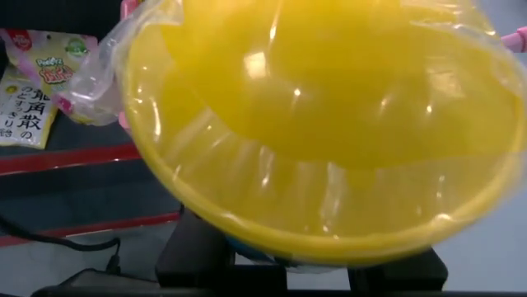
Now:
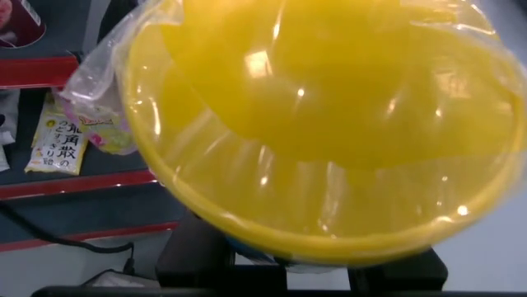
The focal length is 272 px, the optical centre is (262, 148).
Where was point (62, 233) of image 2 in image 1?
[35, 227]
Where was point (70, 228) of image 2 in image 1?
[45, 222]
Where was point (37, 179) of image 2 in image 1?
out of view
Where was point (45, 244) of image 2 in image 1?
[17, 241]
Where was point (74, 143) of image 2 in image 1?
[39, 111]
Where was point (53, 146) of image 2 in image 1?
[13, 115]
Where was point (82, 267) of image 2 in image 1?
[60, 267]
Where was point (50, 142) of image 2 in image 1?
[9, 110]
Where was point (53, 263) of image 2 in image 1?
[26, 263]
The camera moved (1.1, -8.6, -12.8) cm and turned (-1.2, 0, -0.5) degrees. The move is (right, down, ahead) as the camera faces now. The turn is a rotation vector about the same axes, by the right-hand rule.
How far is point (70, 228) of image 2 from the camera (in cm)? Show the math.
Match in image 1: (45, 222)
Lens distortion: small
Corrected for the turn = (45, 222) rotated by (1.2, 0, 0.5) degrees = (46, 214)
Disparity in x = 46 − 70 = -24 px
Pixels from centre = 46 − 262 = -216 px
Depth = (focal length × move right − pixels from centre × move ahead) / disparity = (272 × 1.1 − (-216) × (-12.8)) / (-24) = (299.2 − 2764.8) / (-24) = -2465.6 / (-24) = 102.7 cm
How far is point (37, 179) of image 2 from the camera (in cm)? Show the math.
Match in image 1: out of view, so can't triangulate
Estimated depth ≈ 71.5 cm
